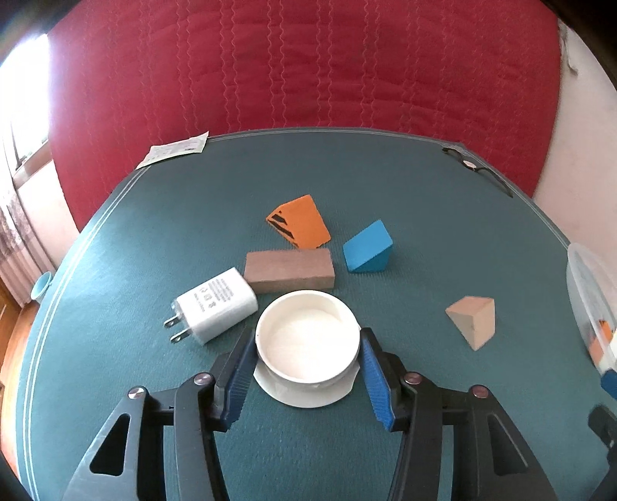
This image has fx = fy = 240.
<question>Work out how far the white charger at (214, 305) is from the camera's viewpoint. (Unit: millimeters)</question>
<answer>126 mm</answer>
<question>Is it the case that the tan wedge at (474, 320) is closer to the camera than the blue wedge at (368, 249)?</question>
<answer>Yep</answer>
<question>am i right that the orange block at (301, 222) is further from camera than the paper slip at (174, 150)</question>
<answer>Nope</answer>
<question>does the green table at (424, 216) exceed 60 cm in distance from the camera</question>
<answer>Nope</answer>
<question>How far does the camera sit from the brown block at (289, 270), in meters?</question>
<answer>0.155 m</answer>
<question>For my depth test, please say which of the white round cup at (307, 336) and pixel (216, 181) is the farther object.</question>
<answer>Pixel (216, 181)</answer>
